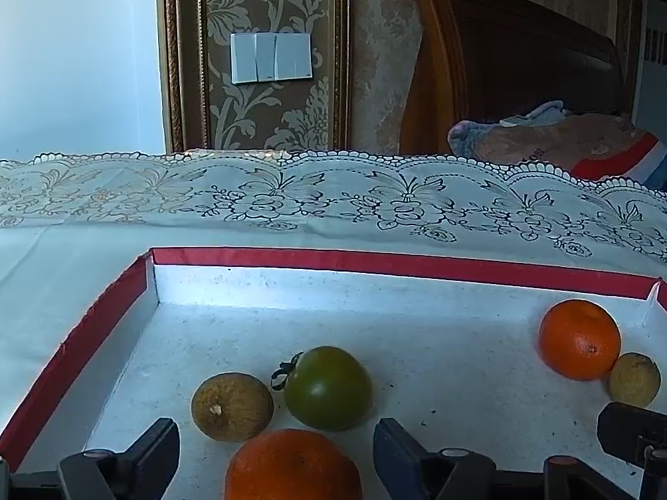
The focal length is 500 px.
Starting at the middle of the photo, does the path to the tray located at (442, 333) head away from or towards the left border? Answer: away from
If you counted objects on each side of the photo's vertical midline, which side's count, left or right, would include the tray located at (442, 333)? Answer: right
